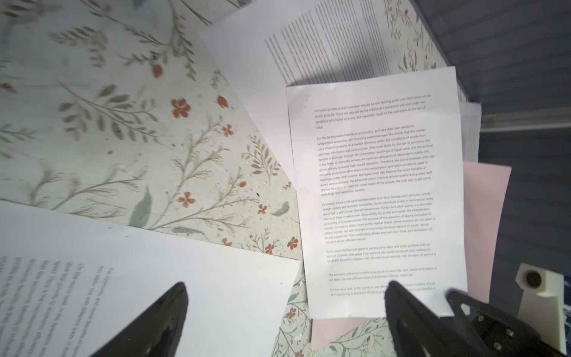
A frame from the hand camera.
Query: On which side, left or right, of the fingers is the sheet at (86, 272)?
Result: left
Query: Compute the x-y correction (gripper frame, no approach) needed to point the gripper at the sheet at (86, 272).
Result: left 156 mm; down 45 mm
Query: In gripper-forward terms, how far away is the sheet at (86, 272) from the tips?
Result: 51 mm
